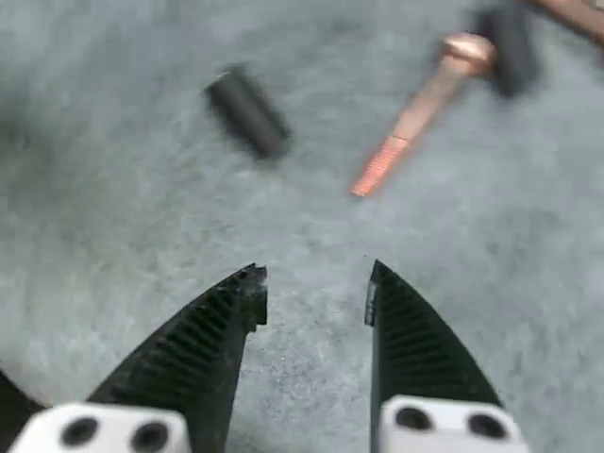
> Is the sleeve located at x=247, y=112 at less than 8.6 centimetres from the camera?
No
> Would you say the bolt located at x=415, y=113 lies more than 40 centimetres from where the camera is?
No
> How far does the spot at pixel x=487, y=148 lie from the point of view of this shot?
Approximately 18.0 centimetres
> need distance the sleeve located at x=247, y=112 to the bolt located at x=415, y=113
Approximately 6.8 centimetres
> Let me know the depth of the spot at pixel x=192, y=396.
Approximately 8.5 centimetres
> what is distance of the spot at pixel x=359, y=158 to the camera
Approximately 17.9 centimetres
